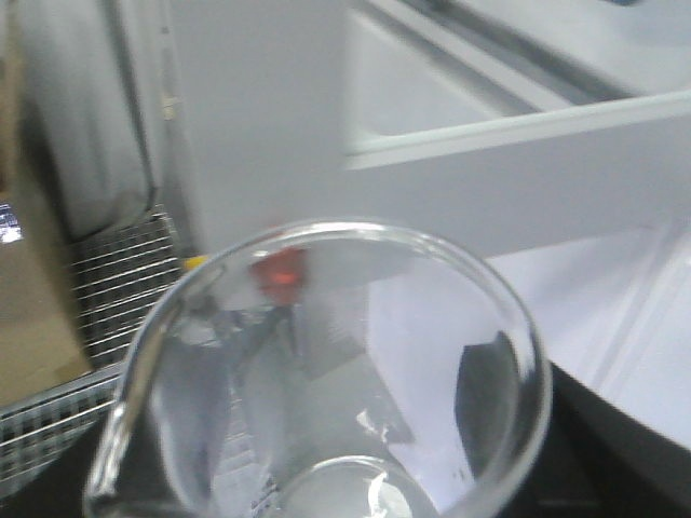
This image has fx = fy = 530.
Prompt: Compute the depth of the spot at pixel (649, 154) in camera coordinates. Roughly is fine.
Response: About 35 cm

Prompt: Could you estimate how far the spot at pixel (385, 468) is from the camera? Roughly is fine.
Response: About 12 cm

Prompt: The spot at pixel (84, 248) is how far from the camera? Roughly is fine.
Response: About 133 cm

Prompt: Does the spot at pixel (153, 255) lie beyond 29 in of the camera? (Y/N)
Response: Y

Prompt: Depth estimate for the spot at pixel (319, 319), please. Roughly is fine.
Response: About 11 cm

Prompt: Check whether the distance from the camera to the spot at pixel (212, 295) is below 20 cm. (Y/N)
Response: Y

